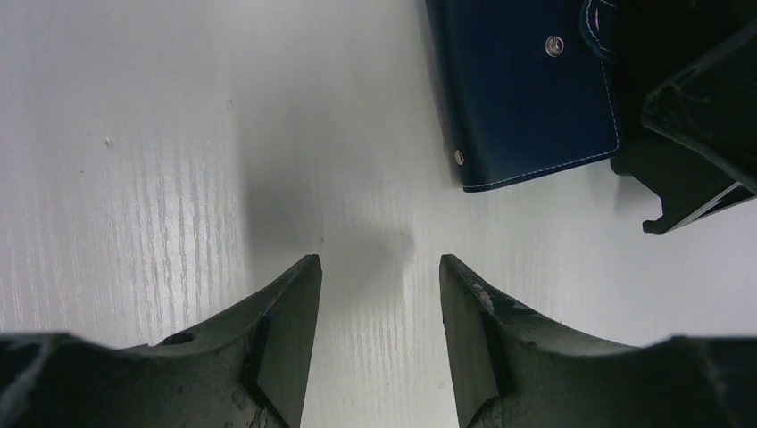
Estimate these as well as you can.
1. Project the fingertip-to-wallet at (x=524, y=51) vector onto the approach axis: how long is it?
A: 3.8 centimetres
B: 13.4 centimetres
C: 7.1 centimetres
C
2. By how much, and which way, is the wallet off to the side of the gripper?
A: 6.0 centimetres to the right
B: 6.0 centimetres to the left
A
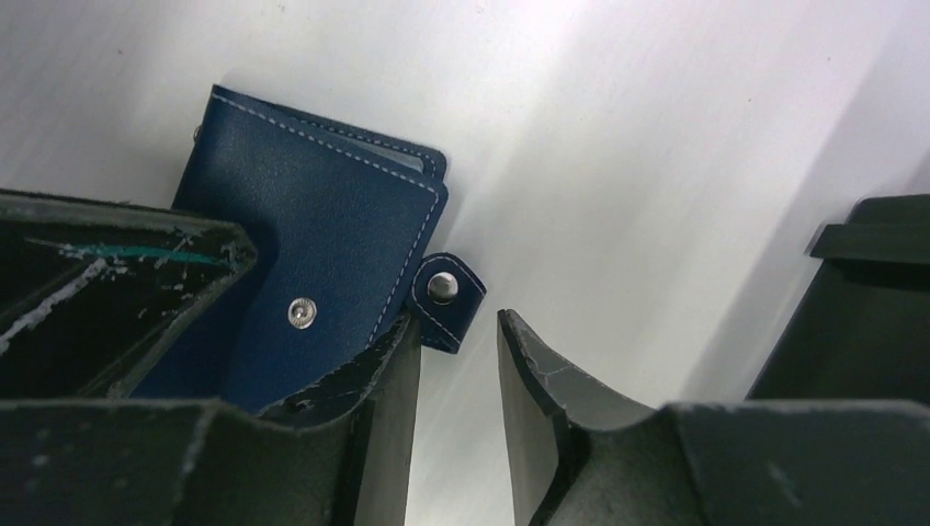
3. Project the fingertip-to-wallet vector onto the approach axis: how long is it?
2.2 centimetres
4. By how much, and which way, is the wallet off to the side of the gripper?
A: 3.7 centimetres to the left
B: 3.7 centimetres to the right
A
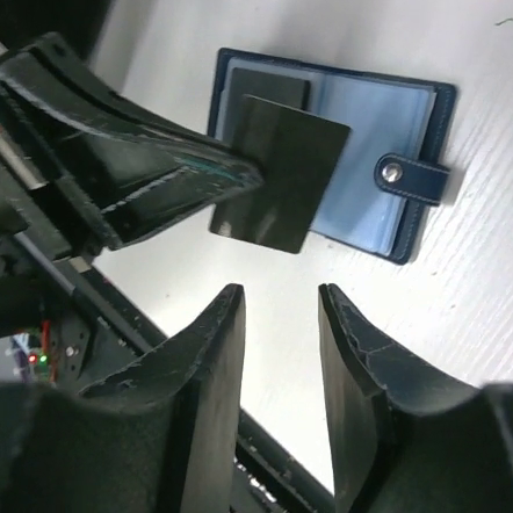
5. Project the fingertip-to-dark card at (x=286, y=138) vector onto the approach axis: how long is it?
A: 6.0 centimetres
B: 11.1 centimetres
B
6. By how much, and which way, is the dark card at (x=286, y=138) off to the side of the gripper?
0.2 centimetres to the right
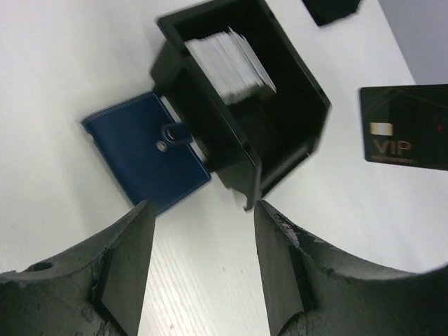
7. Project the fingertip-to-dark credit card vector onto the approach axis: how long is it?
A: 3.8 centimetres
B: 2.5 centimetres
A
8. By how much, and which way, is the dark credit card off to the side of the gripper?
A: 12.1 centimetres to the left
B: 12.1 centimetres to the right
B
